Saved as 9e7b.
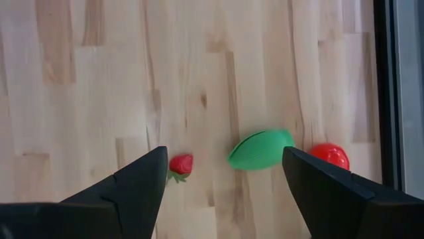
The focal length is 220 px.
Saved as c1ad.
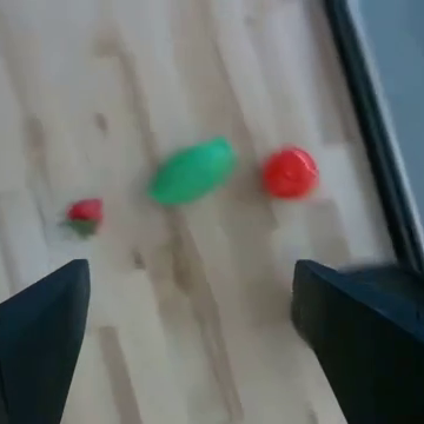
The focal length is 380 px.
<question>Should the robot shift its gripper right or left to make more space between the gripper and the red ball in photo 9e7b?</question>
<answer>Left</answer>
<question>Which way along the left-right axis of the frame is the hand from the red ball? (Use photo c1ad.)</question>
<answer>Left</answer>
